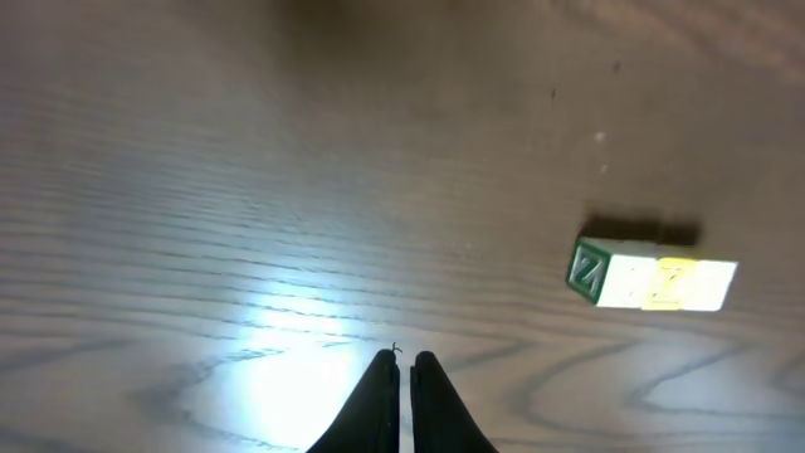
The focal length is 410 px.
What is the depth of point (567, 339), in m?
0.260
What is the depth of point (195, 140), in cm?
17.6
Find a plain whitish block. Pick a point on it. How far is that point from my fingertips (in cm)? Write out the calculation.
Where the fingertips would meet: pixel (401, 371), depth ≈ 9.5 cm
Plain whitish block: pixel (627, 274), depth ≈ 21.8 cm
Forward = object depth − fingertip depth = 21.8 − 9.5 = 12.3 cm
Right of the fingertips ≈ 12.0 cm
Down from the fingertips ≈ -0.8 cm
Total distance = √(forward² + right² + down²) = √(12.3² + 12.0² + (-0.8)²) = 17.2 cm
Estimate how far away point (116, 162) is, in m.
0.171
